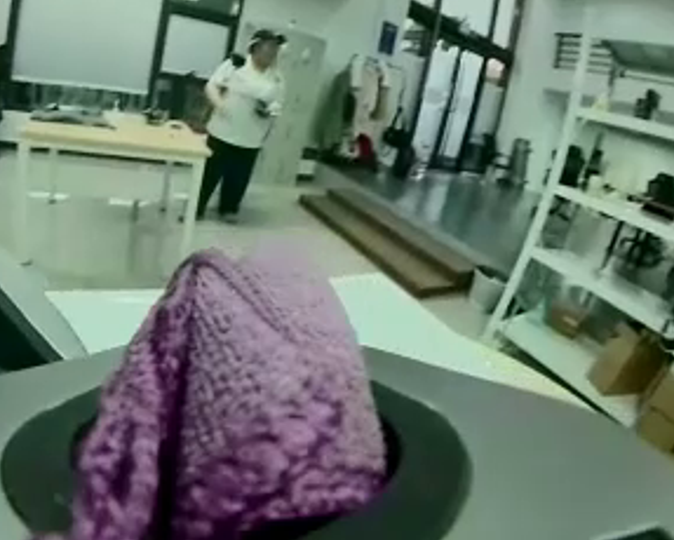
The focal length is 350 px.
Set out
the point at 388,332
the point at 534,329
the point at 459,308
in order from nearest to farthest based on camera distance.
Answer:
1. the point at 388,332
2. the point at 534,329
3. the point at 459,308

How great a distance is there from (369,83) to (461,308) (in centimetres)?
298.6

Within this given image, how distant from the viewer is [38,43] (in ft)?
7.561

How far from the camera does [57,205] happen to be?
207.7 centimetres

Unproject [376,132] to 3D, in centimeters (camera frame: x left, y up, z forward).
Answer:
(-59.8, 181.0, 462.1)

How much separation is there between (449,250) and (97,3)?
4.317m

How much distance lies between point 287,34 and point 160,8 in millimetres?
1520

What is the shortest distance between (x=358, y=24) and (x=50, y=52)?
3839mm

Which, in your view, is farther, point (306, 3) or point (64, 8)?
point (306, 3)

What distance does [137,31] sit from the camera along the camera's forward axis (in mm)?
2828

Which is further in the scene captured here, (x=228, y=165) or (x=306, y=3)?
(x=306, y=3)

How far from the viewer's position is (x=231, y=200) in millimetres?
2777

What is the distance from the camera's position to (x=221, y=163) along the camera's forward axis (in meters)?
2.504

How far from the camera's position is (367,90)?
4.105 meters

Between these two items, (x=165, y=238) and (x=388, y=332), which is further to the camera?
(x=165, y=238)

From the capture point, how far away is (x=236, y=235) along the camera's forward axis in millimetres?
2682

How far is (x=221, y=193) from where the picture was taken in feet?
9.022

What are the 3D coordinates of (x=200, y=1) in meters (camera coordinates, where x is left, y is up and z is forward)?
(1.435, 3.001, 2.999)

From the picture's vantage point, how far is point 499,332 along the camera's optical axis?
217.8 centimetres

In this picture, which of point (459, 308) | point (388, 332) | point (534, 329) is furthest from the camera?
point (459, 308)

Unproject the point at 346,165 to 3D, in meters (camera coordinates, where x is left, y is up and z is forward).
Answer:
(-0.163, 1.404, 4.771)

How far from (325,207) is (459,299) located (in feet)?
4.870

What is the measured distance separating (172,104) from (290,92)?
146.2 centimetres
